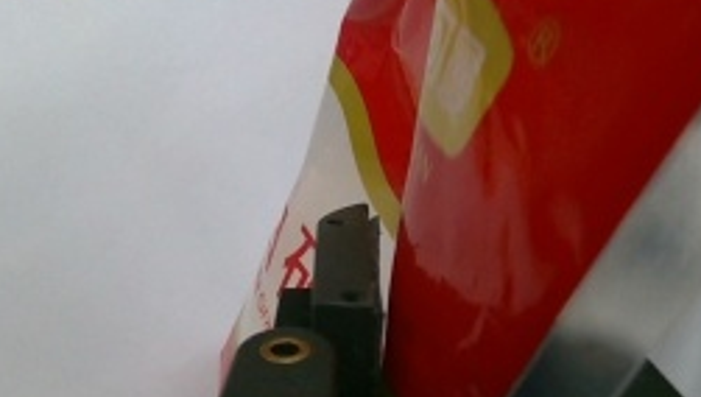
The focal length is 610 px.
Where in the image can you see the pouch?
[587,152]

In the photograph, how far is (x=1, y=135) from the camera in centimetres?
25.5

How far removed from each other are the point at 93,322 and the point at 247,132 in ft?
0.395

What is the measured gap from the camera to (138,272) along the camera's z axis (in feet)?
0.779

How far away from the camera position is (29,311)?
0.704 ft

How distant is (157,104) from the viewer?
0.292m

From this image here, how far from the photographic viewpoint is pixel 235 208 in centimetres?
27.2

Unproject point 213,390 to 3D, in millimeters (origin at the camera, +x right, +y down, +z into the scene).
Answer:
(-51, 71, 219)

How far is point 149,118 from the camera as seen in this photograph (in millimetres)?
286

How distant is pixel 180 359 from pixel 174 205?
0.231 feet

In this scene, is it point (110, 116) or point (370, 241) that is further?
point (110, 116)

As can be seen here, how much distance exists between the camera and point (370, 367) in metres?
0.082

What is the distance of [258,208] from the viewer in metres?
0.276

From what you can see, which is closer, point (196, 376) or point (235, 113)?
point (196, 376)

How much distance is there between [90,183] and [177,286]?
0.197 ft

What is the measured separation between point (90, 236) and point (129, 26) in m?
0.130

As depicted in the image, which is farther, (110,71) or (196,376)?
(110,71)

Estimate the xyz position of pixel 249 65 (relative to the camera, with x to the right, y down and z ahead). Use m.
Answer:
(-0.054, -0.070, 0.329)
